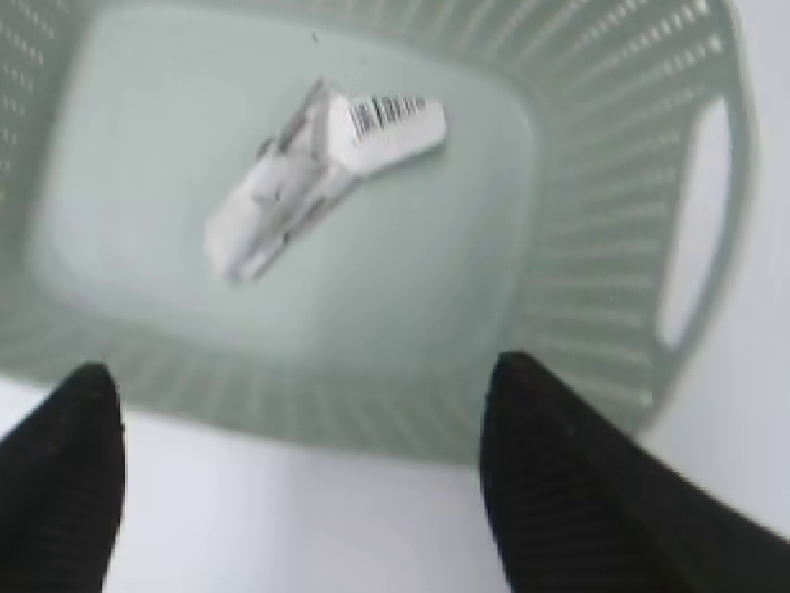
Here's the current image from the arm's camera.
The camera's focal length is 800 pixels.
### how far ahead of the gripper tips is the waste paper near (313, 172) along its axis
~15.6 cm.

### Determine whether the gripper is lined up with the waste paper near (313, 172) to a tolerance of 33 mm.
Yes.

